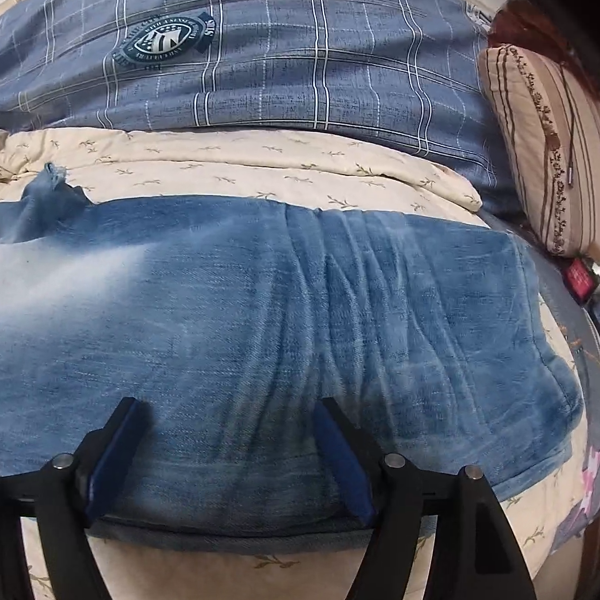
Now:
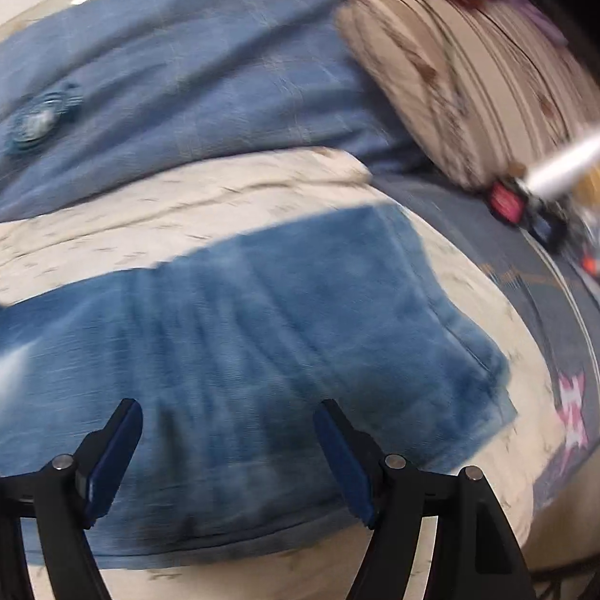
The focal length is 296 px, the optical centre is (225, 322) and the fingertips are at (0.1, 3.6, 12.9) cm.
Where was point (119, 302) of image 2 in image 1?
[282, 232]
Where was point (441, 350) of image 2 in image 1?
[536, 381]
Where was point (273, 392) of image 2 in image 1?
[428, 374]
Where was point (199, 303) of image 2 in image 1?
[374, 264]
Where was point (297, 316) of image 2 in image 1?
[449, 310]
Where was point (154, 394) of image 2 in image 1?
[314, 347]
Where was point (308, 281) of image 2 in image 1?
[458, 281]
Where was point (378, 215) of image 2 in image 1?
[512, 246]
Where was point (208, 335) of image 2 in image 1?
[379, 299]
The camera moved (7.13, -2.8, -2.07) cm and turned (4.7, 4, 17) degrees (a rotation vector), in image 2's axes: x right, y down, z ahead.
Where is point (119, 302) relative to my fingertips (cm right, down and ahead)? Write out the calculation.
Match in image 1: (282, 232)
Lens distortion: small
With the camera's turn undone = (282, 232) rotated by (-4.7, -4, -17) degrees = (236, 249)
Shift in x = 236 - 119 = 117 px
Pixels from centre = 236 - 225 = 11 px
Depth = (focal length * move right - pixels from centre * move ahead) / shift = (296 * 7.13 - 11 * (-2.07)) / 117 = (2110.48 - (-22.77)) / 117 = 2133.25 / 117 = 18.2 cm
Right of the camera ≈ -6.9 cm
Down from the camera ≈ -1.3 cm
Offset = (right, down, depth) - fingertips = (-6.9, -1.3, 18.2) - (0.1, 3.6, 12.9) = (-7.0, -4.9, 5.3) cm
Is that point where the fingertips would close? no
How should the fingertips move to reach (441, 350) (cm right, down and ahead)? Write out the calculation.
Match in image 1: (536, 381)
Lens distortion: too large to triangulate
Depth by eye ≈ 14.0 cm
Right of the camera ≈ 12.7 cm
Down from the camera ≈ 1.7 cm
Offset = (right, down, depth) - fingertips = (12.7, 1.7, 14.0) - (0.1, 3.6, 12.9) = (12.6, -1.9, 1.1) cm
Is that point where the fingertips would close? no
